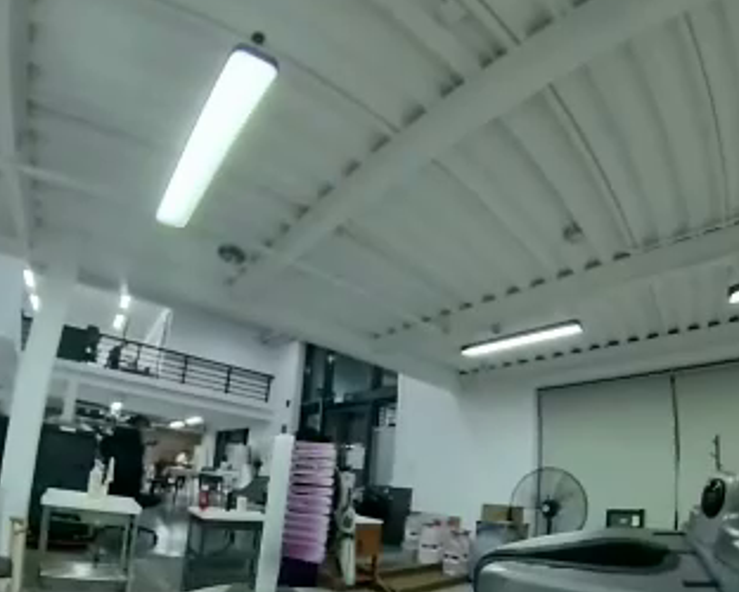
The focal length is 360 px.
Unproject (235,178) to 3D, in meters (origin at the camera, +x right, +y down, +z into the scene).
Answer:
(-0.789, -0.770, 2.207)

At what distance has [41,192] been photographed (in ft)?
6.417

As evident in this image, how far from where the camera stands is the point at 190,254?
9.430 feet

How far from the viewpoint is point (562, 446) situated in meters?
4.413

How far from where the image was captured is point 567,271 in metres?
3.031

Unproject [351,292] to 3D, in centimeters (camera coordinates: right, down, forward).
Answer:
(-16.4, -3.6, 350.2)

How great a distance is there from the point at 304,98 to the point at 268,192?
0.733m

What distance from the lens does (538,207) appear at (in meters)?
2.430

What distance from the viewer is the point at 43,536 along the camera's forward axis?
139.3cm

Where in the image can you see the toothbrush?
(268,524)

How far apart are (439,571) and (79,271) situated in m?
5.074

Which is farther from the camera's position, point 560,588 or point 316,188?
point 316,188

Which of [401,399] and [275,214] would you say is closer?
[275,214]

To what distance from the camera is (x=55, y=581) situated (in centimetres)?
134.3

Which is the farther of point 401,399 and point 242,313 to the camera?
point 401,399

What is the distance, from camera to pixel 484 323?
3900mm

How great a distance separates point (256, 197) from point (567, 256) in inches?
90.31

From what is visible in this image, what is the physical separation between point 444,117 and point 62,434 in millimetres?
3264
